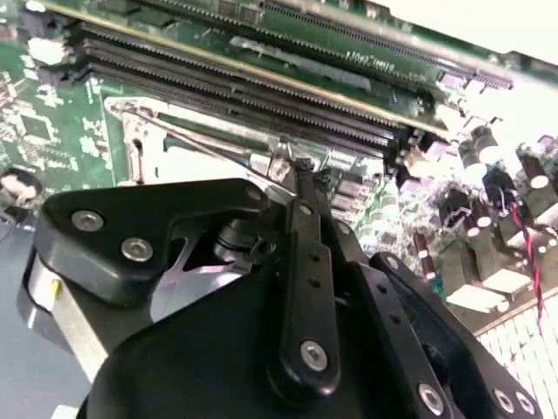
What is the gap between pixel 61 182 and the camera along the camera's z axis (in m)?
0.206

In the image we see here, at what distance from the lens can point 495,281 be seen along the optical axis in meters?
0.164

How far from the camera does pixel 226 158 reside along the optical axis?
0.162 meters

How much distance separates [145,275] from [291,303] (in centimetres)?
3.0

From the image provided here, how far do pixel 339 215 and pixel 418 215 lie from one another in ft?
0.136

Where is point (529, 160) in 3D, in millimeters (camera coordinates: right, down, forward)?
(105, -20, 143)

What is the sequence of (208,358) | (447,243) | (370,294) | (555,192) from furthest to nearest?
(447,243)
(555,192)
(370,294)
(208,358)

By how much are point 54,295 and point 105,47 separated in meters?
0.103

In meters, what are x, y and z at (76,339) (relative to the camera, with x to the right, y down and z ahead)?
(-0.041, 0.027, 0.070)

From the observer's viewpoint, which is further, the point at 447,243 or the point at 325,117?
the point at 447,243

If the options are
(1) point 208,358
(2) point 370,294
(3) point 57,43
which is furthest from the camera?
(3) point 57,43

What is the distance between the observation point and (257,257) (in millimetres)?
109

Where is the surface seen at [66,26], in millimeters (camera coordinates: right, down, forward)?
(-75, -65, 121)

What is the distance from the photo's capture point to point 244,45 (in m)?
0.110

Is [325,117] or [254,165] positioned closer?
[325,117]

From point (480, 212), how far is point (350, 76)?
0.307ft

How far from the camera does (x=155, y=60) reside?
0.135m

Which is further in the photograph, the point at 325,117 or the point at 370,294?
the point at 325,117

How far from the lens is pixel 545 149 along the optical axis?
0.462 ft

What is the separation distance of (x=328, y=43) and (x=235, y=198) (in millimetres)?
66

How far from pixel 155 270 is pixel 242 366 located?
2.6 centimetres

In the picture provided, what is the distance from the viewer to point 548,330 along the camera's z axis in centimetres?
15.0

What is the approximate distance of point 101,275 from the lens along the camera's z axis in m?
0.067
